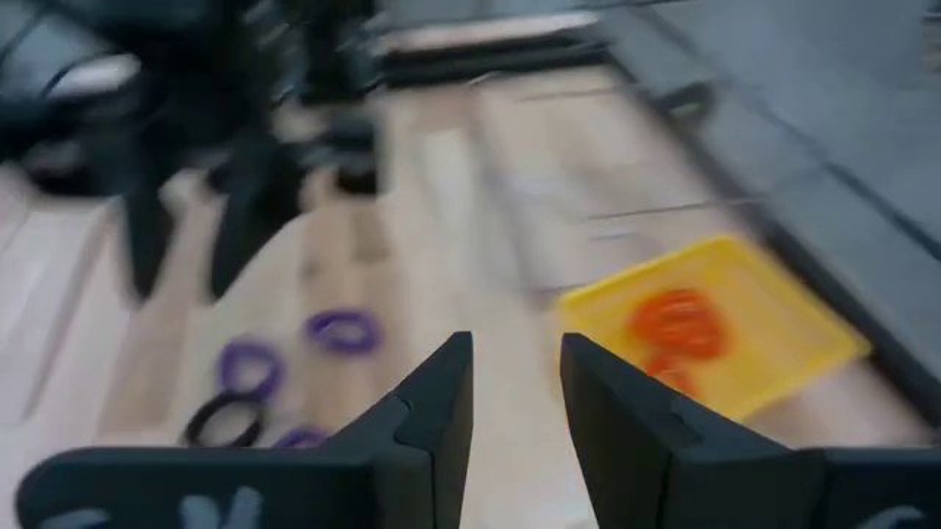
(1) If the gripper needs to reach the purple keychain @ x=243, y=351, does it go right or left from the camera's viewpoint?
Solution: left
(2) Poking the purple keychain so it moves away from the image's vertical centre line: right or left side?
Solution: right
